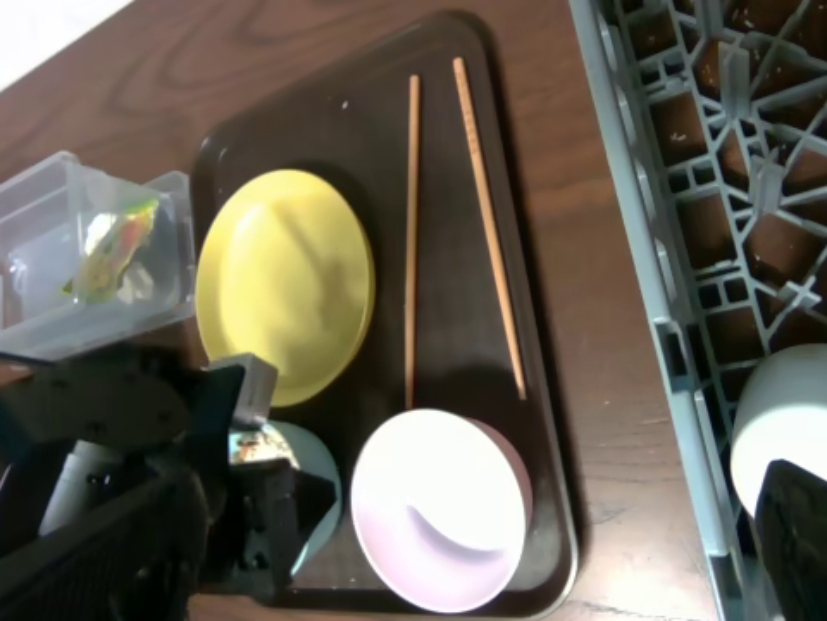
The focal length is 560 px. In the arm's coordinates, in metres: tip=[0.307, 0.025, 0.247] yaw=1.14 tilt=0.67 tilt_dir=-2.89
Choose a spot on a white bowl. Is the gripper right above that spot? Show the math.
White bowl: pixel (443, 494)
Going straight down, the gripper lands at: (672, 400)
Gap right in the picture ≈ -0.150 m
Gap up in the picture ≈ -0.070 m
Picture right, in the arm's axes = (cos(yaw), sin(yaw)) = (cos(1.14), sin(1.14)) = (0.418, 0.909)
Picture up, in the arm's axes = (-sin(yaw), cos(yaw)) = (-0.909, 0.418)
Move = gap right × picture right + gap up × picture up = -0.150 × (0.418, 0.909) + (-0.070) × (-0.909, 0.418) = (0.001, -0.166) m
New position = tip + move = (0.307, 0.025) + (0.001, -0.166) = (0.308, -0.141) m
Length of the move = √(0.001² + (-0.166)²) = 0.166 m
Lined up (within 0.02 m)? 0.166 ≥ 0.02, so no
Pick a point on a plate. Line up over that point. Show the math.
Plate: pixel (286, 275)
Going straight down, the gripper lands at: (672, 400)
Gap right in the picture ≈ -0.297 m
Gap up in the picture ≈ 0.088 m
Picture right, in the arm's axes = (cos(yaw), sin(yaw)) = (cos(1.14), sin(1.14)) = (0.418, 0.909)
Picture up, in the arm's axes = (-sin(yaw), cos(yaw)) = (-0.909, 0.418)
Move = gap right × picture right + gap up × picture up = -0.297 × (0.418, 0.909) + 0.088 × (-0.909, 0.418) = (-0.204, -0.233) m
New position = tip + move = (0.307, 0.025) + (-0.204, -0.233) = (0.103, -0.208) m
Length of the move = √((-0.204)² + (-0.233)²) = 0.310 m
Already lined up (within 0.02 m)? 0.310 ≥ 0.02, so no
